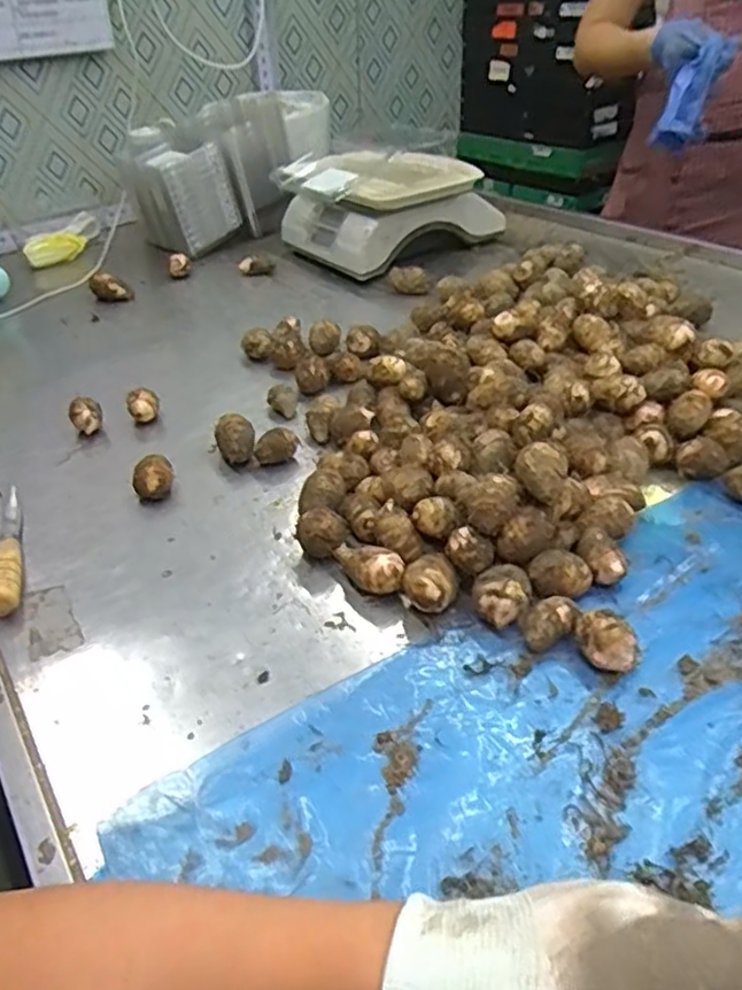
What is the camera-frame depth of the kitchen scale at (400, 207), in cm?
114.4
